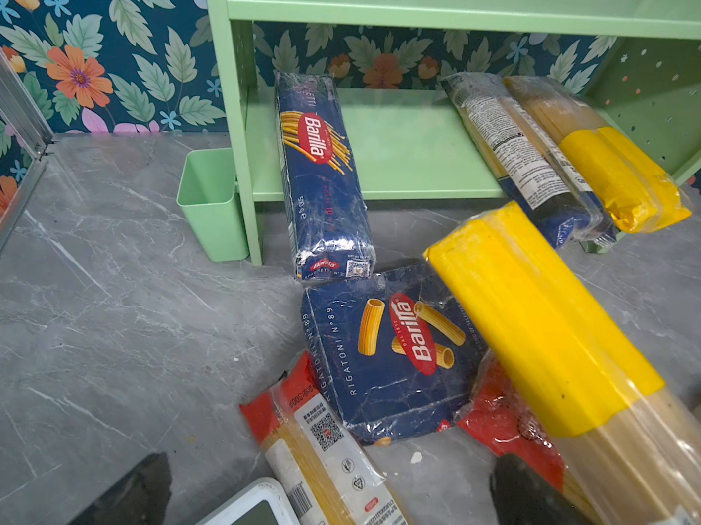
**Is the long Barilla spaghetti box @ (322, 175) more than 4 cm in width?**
yep

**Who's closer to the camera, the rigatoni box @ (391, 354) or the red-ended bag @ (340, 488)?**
the red-ended bag

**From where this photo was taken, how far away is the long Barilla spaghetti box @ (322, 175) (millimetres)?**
290 mm

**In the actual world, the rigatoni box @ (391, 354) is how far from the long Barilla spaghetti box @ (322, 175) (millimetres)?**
170 mm

